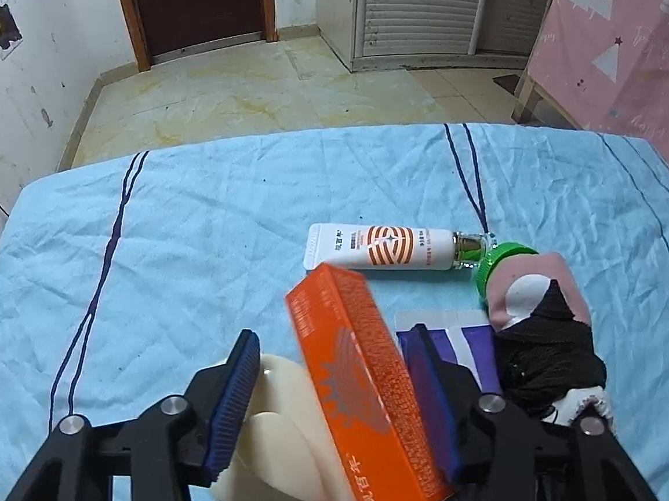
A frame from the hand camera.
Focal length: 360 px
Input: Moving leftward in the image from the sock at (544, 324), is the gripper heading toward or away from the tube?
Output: Toward.
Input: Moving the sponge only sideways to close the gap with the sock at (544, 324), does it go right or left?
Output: Right.
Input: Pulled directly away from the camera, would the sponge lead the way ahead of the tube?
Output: No.
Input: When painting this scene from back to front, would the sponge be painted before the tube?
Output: No.
